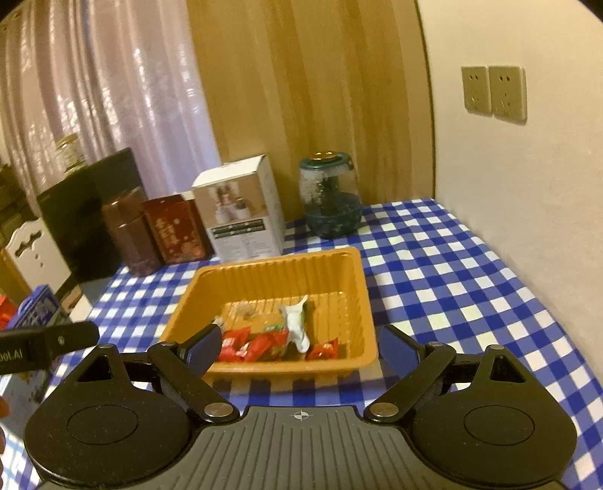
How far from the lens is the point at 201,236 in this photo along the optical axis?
23.18 inches

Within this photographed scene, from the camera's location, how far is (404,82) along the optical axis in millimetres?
516

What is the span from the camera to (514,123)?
0.307 meters

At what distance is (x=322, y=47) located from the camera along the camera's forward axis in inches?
18.55

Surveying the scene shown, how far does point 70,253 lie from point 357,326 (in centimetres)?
102.0

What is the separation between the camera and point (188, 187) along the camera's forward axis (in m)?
1.490

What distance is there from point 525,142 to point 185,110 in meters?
1.484

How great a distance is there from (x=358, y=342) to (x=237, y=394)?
0.164 m

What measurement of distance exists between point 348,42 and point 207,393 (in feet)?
2.151

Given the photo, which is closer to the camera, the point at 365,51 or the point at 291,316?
the point at 291,316

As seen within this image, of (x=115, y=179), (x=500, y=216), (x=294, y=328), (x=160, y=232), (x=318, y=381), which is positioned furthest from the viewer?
(x=115, y=179)

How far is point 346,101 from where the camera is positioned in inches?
21.31

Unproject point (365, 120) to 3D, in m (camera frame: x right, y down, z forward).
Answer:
(0.145, -0.316, 0.566)

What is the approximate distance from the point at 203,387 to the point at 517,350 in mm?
383

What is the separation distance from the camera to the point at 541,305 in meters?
0.312

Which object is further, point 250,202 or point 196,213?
point 196,213

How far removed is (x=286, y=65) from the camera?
0.492 meters

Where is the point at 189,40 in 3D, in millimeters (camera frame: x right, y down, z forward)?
(-570, -1117, 1022)

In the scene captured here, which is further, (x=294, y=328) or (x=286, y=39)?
(x=286, y=39)

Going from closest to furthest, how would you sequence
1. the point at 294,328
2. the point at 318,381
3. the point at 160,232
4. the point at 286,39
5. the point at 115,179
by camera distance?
the point at 318,381
the point at 294,328
the point at 286,39
the point at 160,232
the point at 115,179

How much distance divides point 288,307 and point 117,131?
5.086 feet

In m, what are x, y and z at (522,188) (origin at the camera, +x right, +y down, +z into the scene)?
(0.353, -0.115, 0.337)

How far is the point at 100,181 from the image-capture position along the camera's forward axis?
0.688 metres
